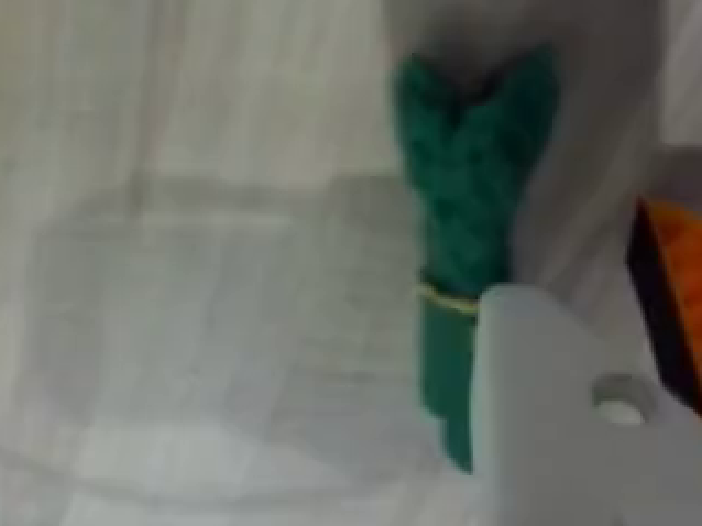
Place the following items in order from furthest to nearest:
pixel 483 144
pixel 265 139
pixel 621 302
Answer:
pixel 621 302 > pixel 265 139 > pixel 483 144

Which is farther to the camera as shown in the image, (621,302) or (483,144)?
(621,302)

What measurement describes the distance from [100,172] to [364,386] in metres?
0.086

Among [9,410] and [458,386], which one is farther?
[9,410]

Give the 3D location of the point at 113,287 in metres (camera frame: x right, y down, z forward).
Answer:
(-0.058, 0.006, 0.206)

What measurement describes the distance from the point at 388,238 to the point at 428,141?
0.124 ft

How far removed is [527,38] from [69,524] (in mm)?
183

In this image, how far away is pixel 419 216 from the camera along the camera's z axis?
19.7 centimetres

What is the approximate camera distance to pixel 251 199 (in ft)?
0.640

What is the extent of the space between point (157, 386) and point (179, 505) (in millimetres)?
41

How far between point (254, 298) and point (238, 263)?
0.010 meters

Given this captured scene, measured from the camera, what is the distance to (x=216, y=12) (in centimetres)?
17.5

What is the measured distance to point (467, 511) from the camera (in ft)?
0.787

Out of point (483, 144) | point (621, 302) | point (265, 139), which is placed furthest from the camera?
point (621, 302)

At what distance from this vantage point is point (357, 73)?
0.594 ft

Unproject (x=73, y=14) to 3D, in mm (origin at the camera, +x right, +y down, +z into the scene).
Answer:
(-59, -53, 176)

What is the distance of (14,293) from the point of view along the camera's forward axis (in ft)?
0.677

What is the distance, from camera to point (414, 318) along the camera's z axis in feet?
0.689

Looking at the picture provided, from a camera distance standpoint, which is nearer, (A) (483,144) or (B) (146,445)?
(A) (483,144)

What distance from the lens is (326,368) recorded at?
217 mm

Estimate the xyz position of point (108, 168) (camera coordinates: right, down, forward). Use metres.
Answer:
(-0.055, -0.022, 0.192)

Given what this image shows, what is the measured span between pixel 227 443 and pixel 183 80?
0.101 meters

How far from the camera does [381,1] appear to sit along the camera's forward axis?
0.174 meters
